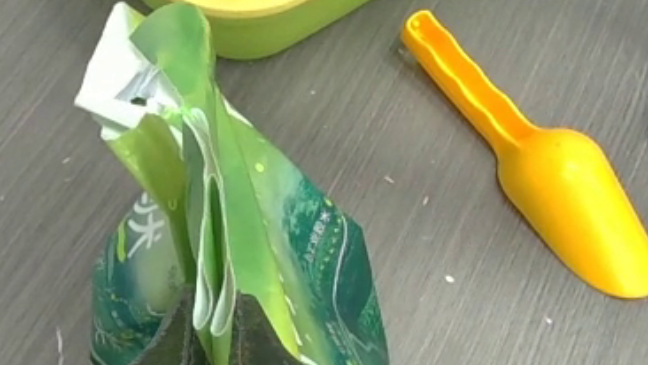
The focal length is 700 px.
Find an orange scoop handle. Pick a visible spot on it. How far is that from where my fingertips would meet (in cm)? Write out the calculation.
Where the fingertips would meet: pixel (219, 307), depth: about 14.9 cm
Orange scoop handle: pixel (432, 45), depth: about 47.0 cm
Forward = object depth - fingertip depth = 47.0 - 14.9 = 32.1 cm
Right of the fingertips: about 13.7 cm
Down from the fingertips: about -13.8 cm
Total distance = sqrt(forward^2 + right^2 + down^2) = sqrt(32.1^2 + 13.7^2 + (-13.8)^2) = 37.5 cm
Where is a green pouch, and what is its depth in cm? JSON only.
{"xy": [204, 195], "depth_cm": 14.2}
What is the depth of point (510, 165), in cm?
43.7
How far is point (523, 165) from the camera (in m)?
0.429
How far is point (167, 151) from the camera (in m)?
0.150
